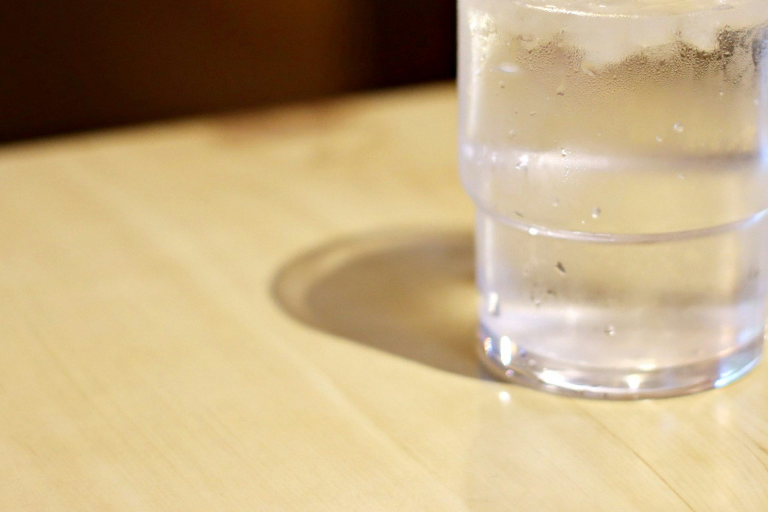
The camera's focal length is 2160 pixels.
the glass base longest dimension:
5.4cm
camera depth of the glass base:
43.3cm
